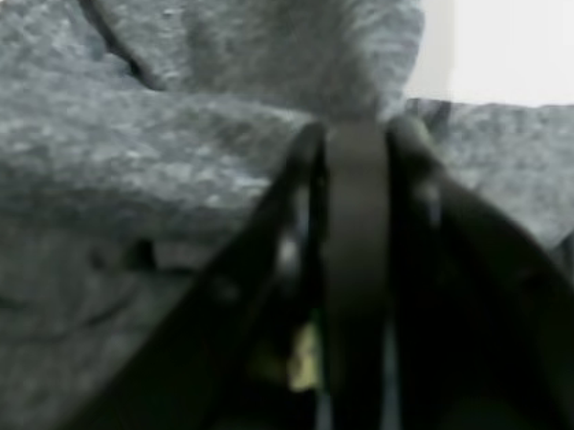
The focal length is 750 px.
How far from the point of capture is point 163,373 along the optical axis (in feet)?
0.239

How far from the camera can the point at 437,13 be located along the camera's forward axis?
26.2cm

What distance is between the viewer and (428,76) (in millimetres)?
258

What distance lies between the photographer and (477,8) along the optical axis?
262 millimetres

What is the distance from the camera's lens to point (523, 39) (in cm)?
25.9
